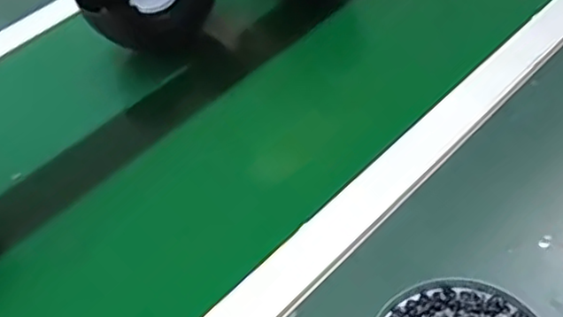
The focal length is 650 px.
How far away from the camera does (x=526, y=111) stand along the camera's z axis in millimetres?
586

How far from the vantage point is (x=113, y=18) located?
63.3cm

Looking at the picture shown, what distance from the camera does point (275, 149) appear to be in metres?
1.083

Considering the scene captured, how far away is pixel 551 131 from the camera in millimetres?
588

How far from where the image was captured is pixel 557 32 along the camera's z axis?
2.119ft

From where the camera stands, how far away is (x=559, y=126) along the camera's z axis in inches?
23.11

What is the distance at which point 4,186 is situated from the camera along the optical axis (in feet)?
1.906

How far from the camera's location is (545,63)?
57.6 cm

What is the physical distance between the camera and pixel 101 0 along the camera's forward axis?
633mm
